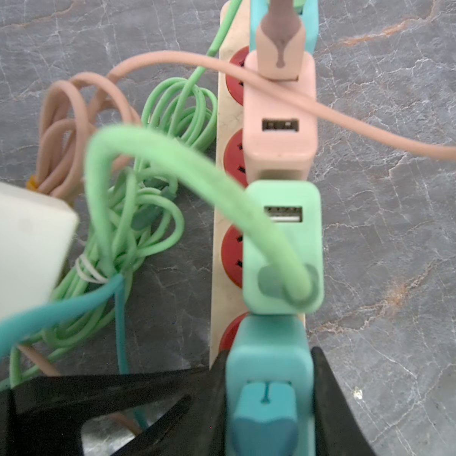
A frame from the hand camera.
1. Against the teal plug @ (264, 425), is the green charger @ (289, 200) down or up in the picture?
Up
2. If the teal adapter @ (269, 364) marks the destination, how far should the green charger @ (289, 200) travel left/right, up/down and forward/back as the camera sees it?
Left: 0.3 inches, then down: 1.7 inches, then back: 0.4 inches
